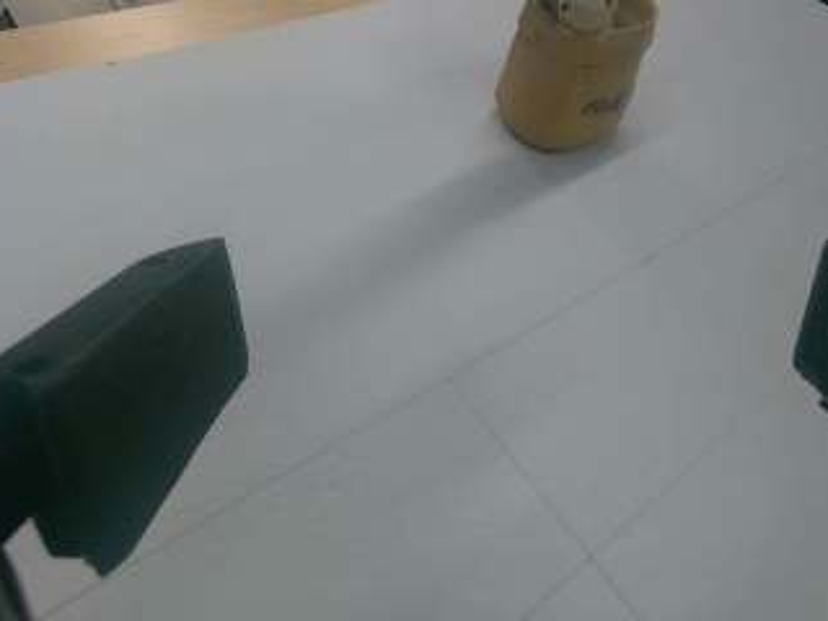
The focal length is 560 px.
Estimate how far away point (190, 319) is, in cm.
7.4
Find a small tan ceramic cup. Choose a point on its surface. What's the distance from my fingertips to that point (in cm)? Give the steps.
Where the fingertips would meet: at (508, 286), depth ≈ 10.8 cm
Small tan ceramic cup: at (570, 71), depth ≈ 30.7 cm
Ahead = object depth − fingertip depth = 30.7 − 10.8 = 19.9 cm
Right of the fingertips ≈ 4.3 cm
Down from the fingertips ≈ -12.7 cm
Straight-line distance = √(ahead² + right² + down²) = √(19.9² + 4.3² + (-12.7)²) = 24.0 cm
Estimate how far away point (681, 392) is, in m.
0.260
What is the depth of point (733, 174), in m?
0.365
